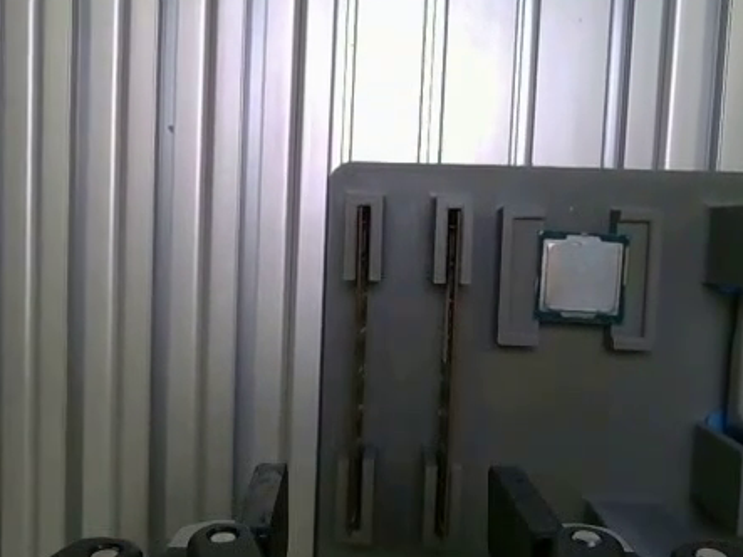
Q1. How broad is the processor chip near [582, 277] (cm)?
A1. 3.5

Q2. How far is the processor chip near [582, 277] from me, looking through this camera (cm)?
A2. 26.9

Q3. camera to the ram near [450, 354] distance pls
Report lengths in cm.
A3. 28.0

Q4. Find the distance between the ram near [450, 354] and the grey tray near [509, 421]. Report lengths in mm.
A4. 40

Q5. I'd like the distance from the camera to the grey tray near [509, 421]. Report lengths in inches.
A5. 11.3

